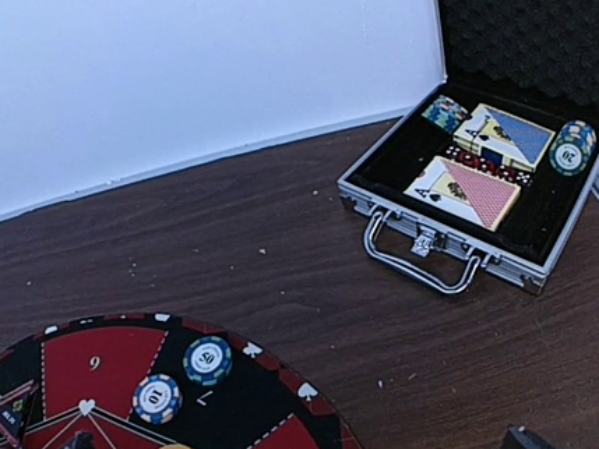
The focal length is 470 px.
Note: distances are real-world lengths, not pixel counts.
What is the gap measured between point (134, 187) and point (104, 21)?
206 millimetres

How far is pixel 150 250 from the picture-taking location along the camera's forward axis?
475 mm

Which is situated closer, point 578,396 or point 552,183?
point 578,396

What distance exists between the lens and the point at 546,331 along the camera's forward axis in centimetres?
32.3

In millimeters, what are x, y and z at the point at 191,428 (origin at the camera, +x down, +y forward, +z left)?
(154, 328, 80)

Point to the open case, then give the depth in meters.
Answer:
(497, 163), 0.427 meters

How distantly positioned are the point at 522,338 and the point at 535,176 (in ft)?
0.528

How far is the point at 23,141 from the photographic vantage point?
536mm

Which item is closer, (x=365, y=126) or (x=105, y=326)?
(x=105, y=326)

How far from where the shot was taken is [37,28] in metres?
0.441

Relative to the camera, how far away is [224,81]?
0.518 metres

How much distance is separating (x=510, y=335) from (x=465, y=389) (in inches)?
2.26

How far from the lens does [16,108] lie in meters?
0.503

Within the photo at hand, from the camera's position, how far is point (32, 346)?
411 mm

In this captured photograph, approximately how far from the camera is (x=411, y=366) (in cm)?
33.2

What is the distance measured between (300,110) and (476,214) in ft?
0.854

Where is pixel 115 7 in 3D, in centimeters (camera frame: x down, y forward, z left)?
(-23.1, 44.3, 19.6)

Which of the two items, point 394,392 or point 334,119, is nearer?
point 394,392
